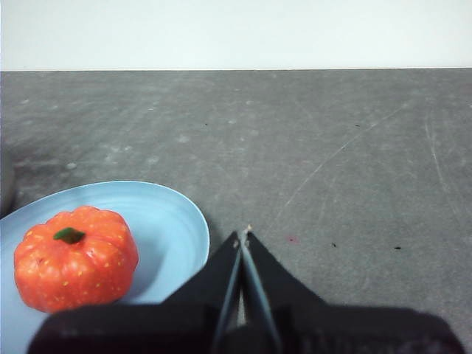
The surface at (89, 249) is 5.6 cm above the table.
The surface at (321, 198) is 0.0 cm above the table.
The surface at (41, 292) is 4.3 cm above the table.
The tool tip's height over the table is 11.9 cm.
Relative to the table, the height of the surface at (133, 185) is 2.3 cm.
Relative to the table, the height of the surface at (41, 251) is 5.6 cm.
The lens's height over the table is 21.5 cm.
